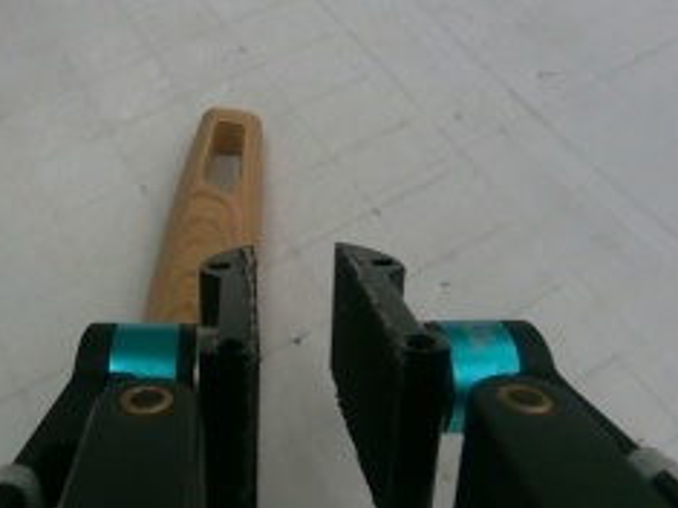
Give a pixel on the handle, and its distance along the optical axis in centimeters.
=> 212,197, 14.3 centimeters
